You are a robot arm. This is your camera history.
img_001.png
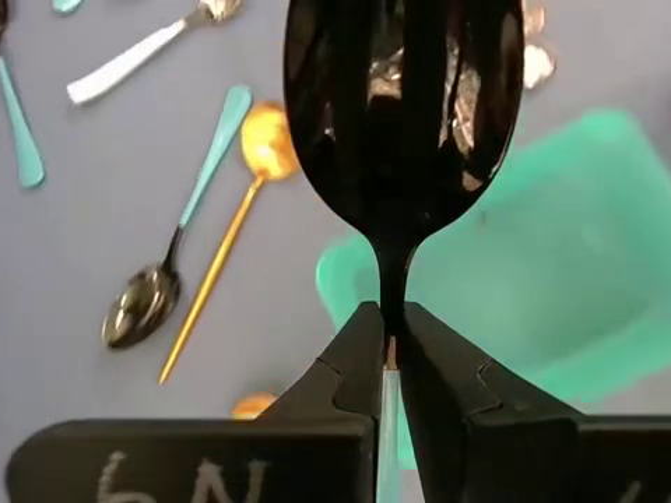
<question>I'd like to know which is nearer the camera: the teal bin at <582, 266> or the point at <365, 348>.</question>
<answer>The point at <365, 348></answer>
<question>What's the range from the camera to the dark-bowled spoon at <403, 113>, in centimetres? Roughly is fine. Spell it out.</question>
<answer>Nine centimetres</answer>
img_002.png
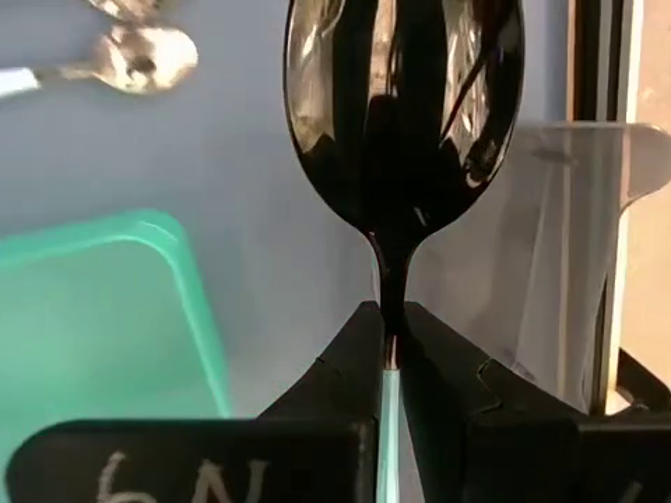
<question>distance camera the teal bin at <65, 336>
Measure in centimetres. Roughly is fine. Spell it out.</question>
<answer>Twenty-five centimetres</answer>
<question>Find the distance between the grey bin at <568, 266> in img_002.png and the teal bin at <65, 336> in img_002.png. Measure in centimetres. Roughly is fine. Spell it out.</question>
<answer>Thirty centimetres</answer>
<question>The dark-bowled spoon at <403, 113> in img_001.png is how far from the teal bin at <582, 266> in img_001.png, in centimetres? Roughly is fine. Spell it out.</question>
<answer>Twenty-five centimetres</answer>
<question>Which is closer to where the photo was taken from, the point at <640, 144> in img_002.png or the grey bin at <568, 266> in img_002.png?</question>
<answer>The point at <640, 144> in img_002.png</answer>
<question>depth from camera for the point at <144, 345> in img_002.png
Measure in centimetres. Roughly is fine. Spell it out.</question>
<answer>Twenty-six centimetres</answer>
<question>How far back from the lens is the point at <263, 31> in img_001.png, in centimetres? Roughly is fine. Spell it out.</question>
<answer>Thirty-four centimetres</answer>
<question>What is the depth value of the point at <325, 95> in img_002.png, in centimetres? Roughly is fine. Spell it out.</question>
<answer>Nine centimetres</answer>
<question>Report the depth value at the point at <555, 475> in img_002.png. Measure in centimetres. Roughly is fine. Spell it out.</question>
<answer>Four centimetres</answer>
